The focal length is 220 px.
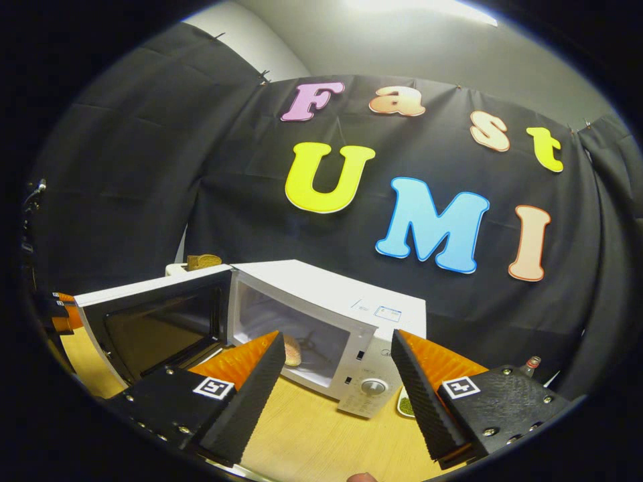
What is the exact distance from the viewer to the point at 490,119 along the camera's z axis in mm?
570

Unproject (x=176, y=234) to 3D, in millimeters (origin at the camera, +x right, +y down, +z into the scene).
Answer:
(-780, -43, 967)

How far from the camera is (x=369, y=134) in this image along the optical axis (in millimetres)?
752

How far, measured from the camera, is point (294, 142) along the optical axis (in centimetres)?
86.5

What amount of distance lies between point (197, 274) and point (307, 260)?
0.482 m

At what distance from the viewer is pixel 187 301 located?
31.1cm

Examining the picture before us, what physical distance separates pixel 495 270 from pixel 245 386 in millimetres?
757

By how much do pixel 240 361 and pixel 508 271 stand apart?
0.780 metres

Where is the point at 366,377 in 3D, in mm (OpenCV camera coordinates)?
(65, 239, 264)

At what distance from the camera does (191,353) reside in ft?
1.042

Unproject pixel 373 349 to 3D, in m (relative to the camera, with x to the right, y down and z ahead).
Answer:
(0.070, 0.174, 0.261)

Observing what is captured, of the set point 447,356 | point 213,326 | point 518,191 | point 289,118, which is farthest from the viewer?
point 289,118

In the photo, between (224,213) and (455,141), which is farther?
(224,213)

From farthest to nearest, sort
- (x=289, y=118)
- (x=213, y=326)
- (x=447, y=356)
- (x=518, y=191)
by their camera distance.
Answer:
1. (x=289, y=118)
2. (x=518, y=191)
3. (x=213, y=326)
4. (x=447, y=356)

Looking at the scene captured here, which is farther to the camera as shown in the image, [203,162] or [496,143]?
[203,162]

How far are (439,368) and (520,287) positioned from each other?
728mm

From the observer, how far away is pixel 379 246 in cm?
68.9

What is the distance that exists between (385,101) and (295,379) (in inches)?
45.40

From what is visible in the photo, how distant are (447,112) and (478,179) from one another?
378 mm

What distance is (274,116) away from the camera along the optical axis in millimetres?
941

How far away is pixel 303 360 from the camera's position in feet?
1.322

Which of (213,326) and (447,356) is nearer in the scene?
(447,356)

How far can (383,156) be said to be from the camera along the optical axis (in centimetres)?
71.9
